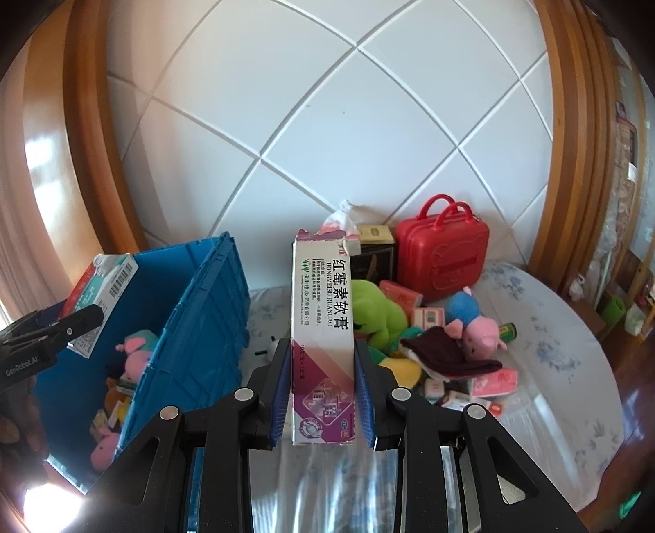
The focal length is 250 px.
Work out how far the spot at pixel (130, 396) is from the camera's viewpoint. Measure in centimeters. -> 42.0
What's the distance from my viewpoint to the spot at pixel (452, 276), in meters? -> 0.693
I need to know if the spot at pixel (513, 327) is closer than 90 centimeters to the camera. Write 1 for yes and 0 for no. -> 1
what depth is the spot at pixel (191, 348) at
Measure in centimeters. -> 33.4
